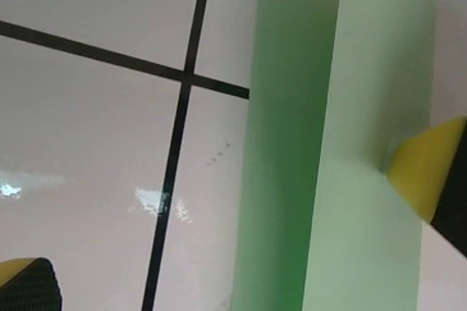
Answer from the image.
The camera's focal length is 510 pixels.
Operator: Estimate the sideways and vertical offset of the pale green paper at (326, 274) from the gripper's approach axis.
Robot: Right 2.1 centimetres; down 7.8 centimetres.
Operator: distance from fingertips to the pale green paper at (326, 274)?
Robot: 11.3 centimetres.
